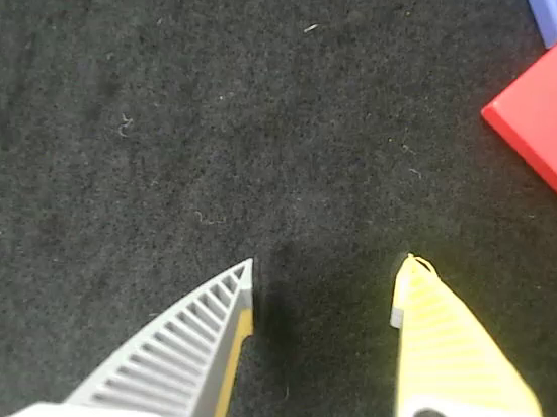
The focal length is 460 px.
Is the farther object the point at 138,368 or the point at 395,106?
the point at 395,106

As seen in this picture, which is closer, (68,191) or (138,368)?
(138,368)

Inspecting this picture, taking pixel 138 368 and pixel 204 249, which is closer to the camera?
pixel 138 368

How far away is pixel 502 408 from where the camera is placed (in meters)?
0.083

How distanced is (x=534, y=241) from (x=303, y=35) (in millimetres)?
90

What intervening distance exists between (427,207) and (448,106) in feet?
0.100

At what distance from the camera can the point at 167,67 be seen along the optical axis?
14.0 centimetres

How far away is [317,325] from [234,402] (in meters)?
0.032

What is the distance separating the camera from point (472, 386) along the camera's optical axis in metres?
0.089

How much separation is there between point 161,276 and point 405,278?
70 millimetres

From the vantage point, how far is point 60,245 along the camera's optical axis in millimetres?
138

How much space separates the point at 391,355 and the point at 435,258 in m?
0.030

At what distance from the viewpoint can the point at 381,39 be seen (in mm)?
138

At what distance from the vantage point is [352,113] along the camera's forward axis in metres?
0.137

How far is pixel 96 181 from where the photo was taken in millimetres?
139

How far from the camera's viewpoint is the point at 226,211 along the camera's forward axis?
0.136 meters

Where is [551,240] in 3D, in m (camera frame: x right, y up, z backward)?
(0.078, -0.009, -0.132)

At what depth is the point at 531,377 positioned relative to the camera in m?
0.130

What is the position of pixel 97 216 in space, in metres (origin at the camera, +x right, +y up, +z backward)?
(-0.054, -0.002, -0.138)

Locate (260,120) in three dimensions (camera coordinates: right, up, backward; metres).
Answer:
(-0.005, 0.026, -0.138)
